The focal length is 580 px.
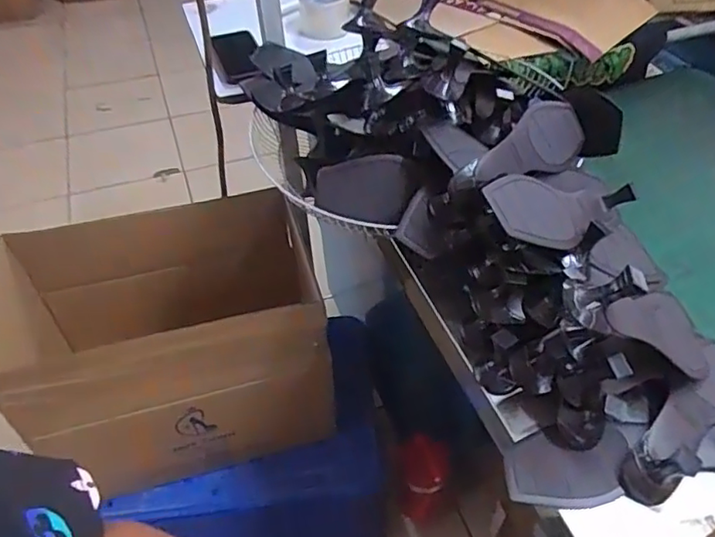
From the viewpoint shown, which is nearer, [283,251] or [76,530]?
[76,530]

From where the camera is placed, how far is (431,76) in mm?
609

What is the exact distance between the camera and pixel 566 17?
41.60 inches

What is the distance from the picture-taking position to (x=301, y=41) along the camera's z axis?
107.2 centimetres

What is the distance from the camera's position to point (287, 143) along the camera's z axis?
0.829 m

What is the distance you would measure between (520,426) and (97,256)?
2.611 ft

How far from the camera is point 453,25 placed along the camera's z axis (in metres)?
0.975

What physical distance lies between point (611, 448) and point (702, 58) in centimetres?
88.5

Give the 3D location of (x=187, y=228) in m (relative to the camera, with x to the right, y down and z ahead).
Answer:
(-0.293, -0.069, 1.020)

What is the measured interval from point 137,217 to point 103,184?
1380mm

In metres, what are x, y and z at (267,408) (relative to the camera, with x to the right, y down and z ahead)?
(-0.145, 0.228, 0.951)

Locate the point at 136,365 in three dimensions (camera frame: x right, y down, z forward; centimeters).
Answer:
(-29.9, 13.1, 80.2)

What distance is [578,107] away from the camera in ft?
2.201

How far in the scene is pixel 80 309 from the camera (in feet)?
3.531

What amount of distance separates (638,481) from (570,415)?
0.238ft

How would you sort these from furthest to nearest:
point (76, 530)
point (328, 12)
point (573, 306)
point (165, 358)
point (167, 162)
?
point (167, 162), point (328, 12), point (165, 358), point (573, 306), point (76, 530)

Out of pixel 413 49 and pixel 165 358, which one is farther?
pixel 165 358

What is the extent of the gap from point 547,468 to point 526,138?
1.080 ft

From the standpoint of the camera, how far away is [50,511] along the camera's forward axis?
1.137ft

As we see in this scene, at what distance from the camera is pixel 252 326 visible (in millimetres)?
811

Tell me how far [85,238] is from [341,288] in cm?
81.1

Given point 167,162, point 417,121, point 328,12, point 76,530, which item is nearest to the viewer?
point 76,530
